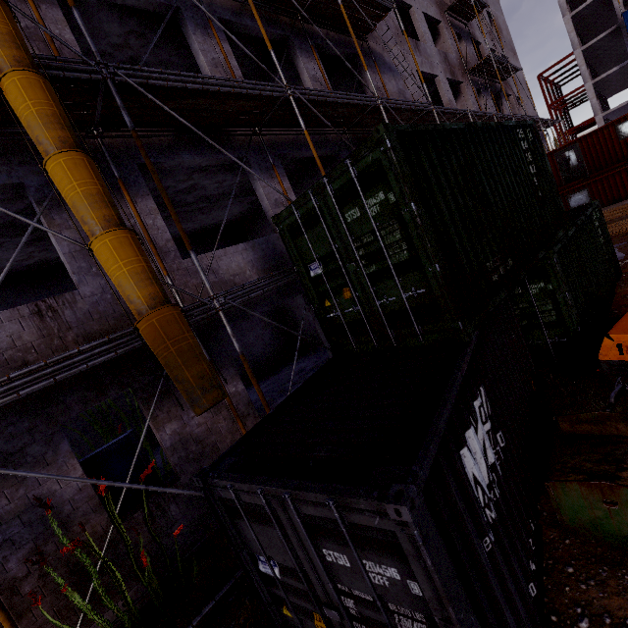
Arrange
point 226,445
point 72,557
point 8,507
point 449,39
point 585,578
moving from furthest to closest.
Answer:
point 449,39 → point 226,445 → point 72,557 → point 8,507 → point 585,578

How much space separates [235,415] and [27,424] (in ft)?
10.9

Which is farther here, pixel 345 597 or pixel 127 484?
pixel 127 484

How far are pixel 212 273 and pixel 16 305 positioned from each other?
8948 mm

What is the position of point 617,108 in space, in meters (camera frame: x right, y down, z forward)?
(35.94, -24.33, 37.16)

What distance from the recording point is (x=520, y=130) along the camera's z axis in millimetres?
6395

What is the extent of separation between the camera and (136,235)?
3.69 metres

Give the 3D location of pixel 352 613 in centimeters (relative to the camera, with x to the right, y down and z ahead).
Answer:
(33, 254, 266)

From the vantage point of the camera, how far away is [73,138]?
138 inches

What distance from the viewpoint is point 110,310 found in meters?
5.85

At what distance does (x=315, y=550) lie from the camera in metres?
2.51

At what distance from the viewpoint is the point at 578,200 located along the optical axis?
18766mm

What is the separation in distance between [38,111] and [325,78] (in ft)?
33.7

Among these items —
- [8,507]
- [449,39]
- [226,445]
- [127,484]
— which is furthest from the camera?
[449,39]

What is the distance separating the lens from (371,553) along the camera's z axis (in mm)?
2201

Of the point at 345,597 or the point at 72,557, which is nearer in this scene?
the point at 345,597

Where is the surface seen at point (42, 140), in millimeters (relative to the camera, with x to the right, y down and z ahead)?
(-2911, -1858, 3369)

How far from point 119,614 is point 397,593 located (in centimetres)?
476

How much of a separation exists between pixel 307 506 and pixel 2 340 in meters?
5.49

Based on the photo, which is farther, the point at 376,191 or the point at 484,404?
the point at 376,191

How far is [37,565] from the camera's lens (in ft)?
15.3

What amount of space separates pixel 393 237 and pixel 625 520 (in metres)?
3.78

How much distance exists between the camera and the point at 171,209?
5.14 metres
